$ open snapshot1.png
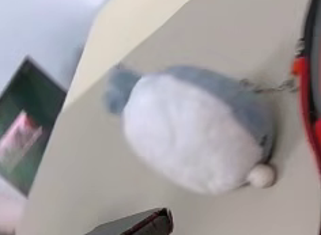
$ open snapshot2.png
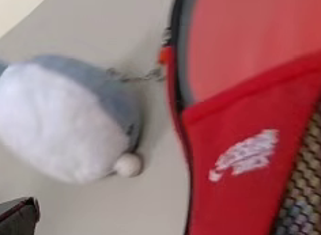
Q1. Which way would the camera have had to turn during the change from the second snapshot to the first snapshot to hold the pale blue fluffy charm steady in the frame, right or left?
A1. Right.

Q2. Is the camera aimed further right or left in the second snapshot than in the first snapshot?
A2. Right.

